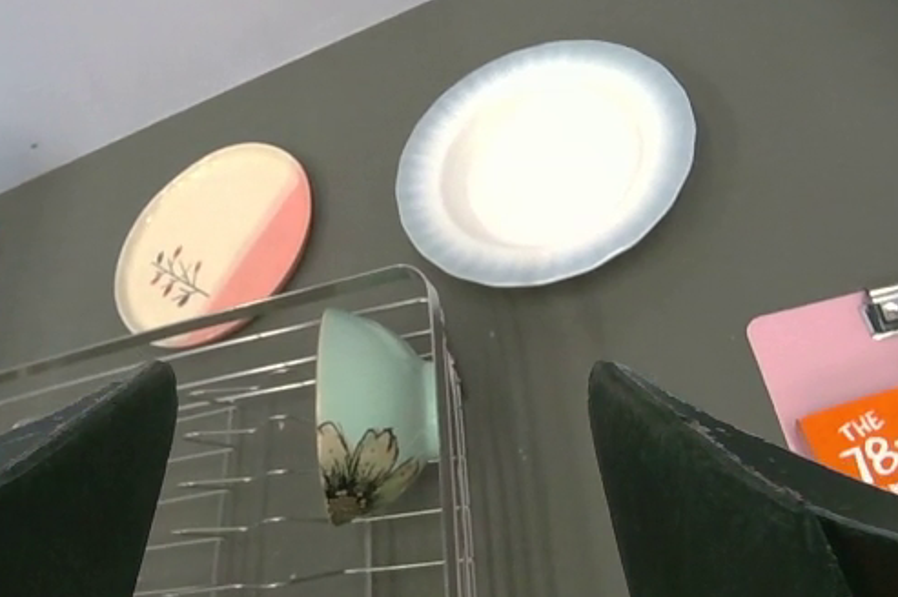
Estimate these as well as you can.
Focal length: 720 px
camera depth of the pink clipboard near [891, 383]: 37.1 cm.
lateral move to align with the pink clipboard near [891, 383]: Right by 26.3 cm.
